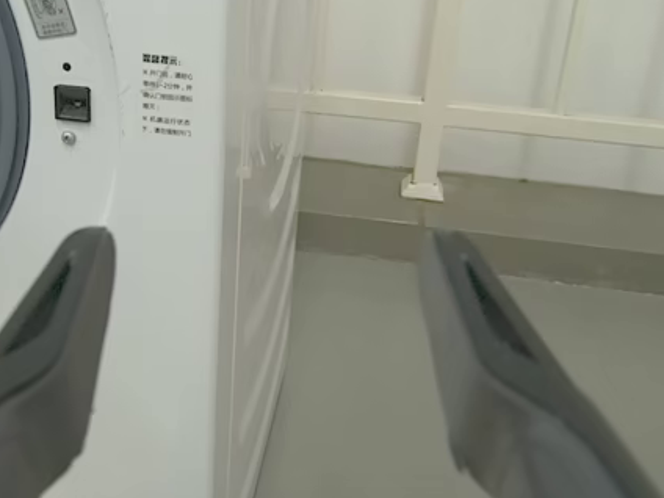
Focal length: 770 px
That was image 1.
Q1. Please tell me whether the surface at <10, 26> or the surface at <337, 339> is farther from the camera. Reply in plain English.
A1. From the camera's viewpoint, the farther of the surface at <10, 26> and the surface at <337, 339> is the surface at <337, 339>.

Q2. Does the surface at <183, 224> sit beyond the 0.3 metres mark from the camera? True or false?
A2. true

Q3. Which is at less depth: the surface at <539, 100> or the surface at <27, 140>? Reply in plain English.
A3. In this photo, of the surface at <539, 100> and the surface at <27, 140>, the one closer to the camera is the surface at <27, 140>.

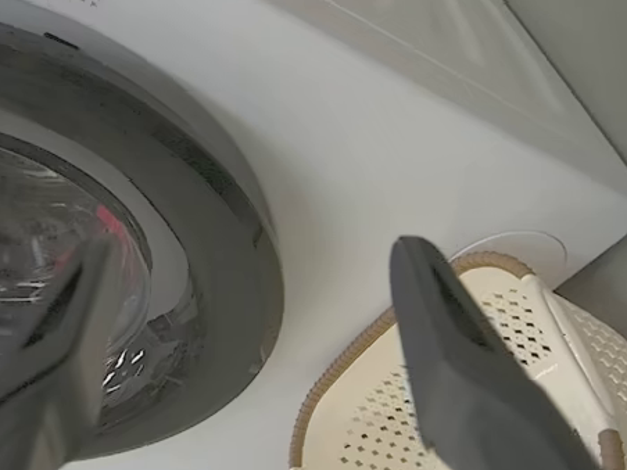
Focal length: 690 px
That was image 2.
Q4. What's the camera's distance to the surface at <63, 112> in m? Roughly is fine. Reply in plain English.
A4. The surface at <63, 112> sits 0.35 metres from the camera.

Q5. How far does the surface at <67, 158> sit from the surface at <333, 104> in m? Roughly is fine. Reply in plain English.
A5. As the crow flies, the surface at <333, 104> to the surface at <67, 158> is 0.16 metres.

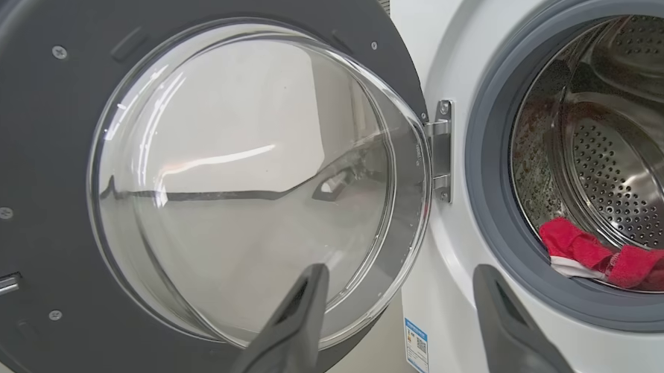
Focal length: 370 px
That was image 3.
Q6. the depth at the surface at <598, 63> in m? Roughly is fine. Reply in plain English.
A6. The surface at <598, 63> lies at roughly 0.56 metres from the camera.

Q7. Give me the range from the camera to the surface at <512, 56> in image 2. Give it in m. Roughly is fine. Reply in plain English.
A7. Measured from the camera, the surface at <512, 56> in image 2 is 0.57 metres away.

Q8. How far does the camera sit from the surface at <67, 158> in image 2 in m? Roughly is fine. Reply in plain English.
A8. The surface at <67, 158> in image 2 appears at a camera distance of 0.38 metres.

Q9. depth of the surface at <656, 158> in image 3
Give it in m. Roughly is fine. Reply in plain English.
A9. Judging by eye, the surface at <656, 158> in image 3 is 0.53 metres from the camera.

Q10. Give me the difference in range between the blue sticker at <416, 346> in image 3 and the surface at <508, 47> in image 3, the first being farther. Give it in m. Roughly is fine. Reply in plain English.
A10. Compared with the surface at <508, 47> in image 3, the blue sticker at <416, 346> in image 3 is farther from the lens by 0.26 metres.

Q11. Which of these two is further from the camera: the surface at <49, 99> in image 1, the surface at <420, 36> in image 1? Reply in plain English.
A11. Between the surface at <49, 99> in image 1 and the surface at <420, 36> in image 1, the one lying at greater depth is the surface at <420, 36> in image 1.

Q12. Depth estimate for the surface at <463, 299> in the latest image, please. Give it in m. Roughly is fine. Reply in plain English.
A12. The surface at <463, 299> in the latest image lies at roughly 0.49 metres from the camera.

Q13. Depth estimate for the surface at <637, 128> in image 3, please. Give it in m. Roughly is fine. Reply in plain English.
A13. The surface at <637, 128> in image 3 appears at a camera distance of 0.54 metres.

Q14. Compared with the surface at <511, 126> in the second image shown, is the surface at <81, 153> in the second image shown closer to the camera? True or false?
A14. true

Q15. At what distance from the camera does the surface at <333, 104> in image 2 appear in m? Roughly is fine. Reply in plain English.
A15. The surface at <333, 104> in image 2 lies at roughly 0.41 metres from the camera.

